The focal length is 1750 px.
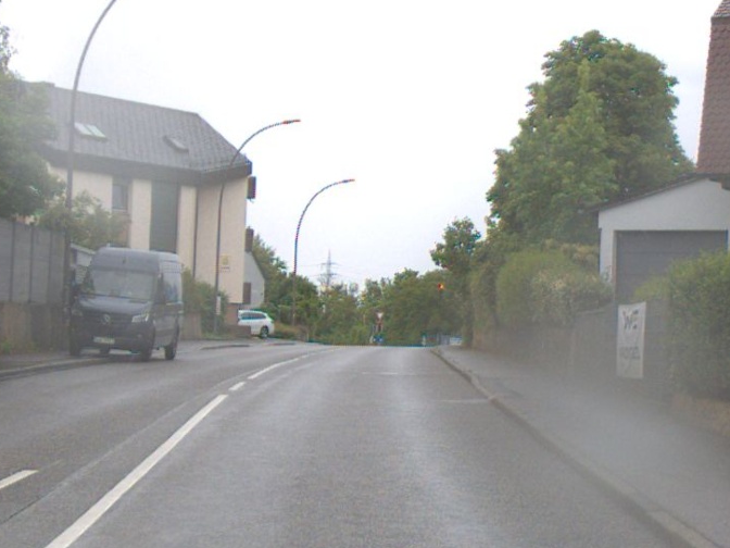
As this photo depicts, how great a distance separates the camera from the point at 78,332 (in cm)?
4200

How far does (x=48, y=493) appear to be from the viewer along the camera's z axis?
13820 mm

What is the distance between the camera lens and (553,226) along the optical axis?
47723 millimetres

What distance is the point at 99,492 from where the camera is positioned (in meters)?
14.1

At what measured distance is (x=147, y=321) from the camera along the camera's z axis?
139 ft

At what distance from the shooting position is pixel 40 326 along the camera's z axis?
4313cm

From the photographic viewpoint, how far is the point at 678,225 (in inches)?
1520

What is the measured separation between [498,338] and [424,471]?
3923 centimetres

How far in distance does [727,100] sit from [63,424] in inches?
789

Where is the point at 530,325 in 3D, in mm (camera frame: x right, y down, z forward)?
(3932, 1157, 41558)

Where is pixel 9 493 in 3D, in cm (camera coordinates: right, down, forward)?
(-275, 162, 1368)

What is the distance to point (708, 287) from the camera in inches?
734

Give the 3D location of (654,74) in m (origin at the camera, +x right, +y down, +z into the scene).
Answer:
(11.22, -7.34, 67.56)

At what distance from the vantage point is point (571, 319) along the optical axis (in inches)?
1283

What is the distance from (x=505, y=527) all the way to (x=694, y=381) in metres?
7.72
